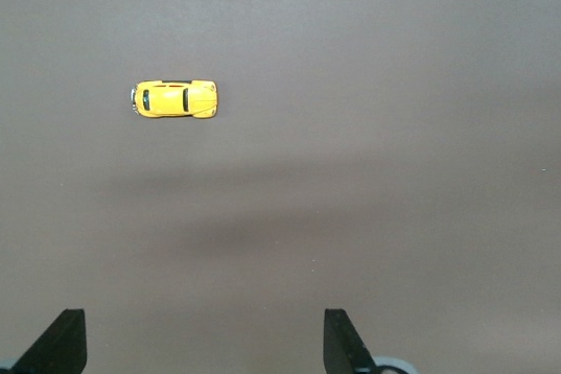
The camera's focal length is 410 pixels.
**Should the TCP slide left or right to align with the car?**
Left.

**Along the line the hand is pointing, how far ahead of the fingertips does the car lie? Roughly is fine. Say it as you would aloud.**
Three hundred forty-eight millimetres.

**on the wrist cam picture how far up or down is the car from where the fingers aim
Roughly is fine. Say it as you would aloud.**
Up by one hundred thirteen millimetres.

